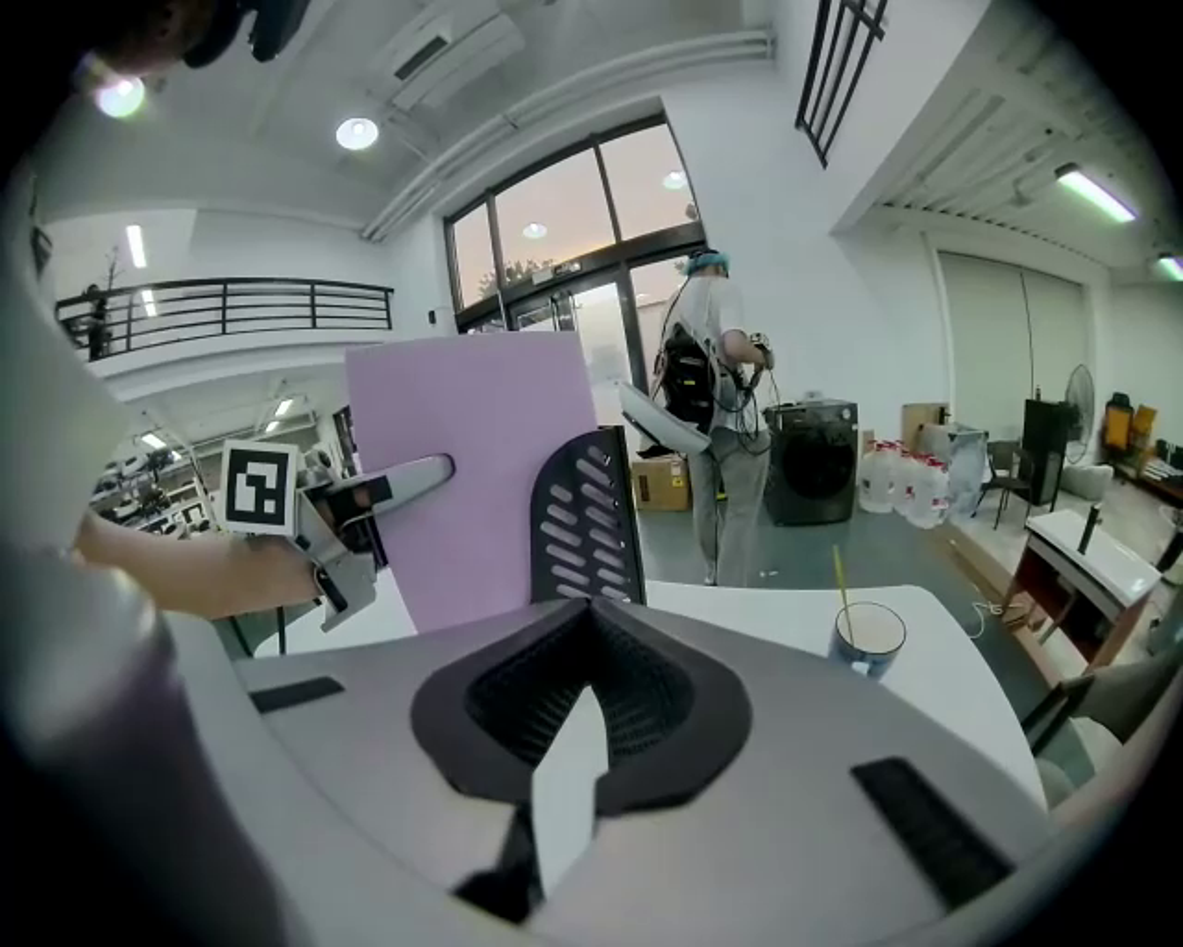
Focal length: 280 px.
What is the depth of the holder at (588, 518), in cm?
29.3
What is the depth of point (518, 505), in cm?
26.9
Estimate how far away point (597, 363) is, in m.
3.267
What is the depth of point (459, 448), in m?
0.246
